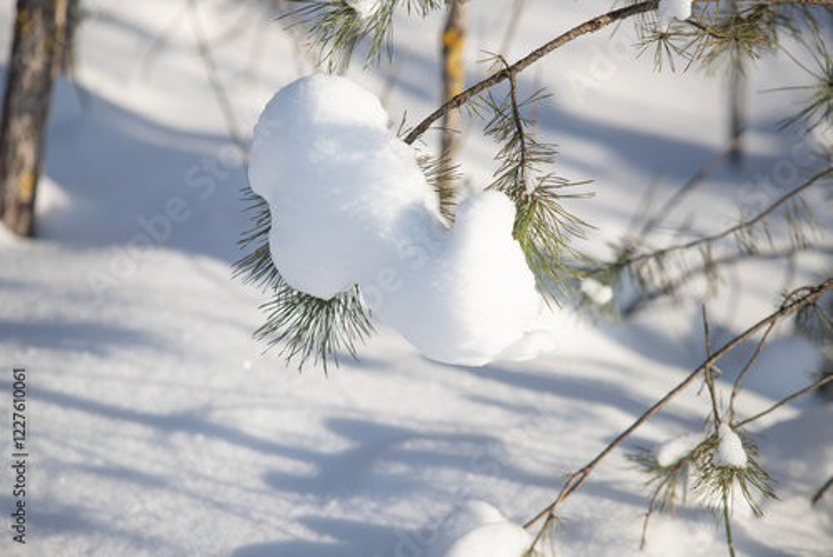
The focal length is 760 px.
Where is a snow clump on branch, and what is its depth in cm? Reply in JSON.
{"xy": [389, 229], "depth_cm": 51.6}
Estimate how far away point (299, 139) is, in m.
0.523
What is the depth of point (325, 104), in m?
0.528
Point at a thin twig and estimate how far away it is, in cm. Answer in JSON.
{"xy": [520, 130], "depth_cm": 55.6}
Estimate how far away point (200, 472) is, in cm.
82.3
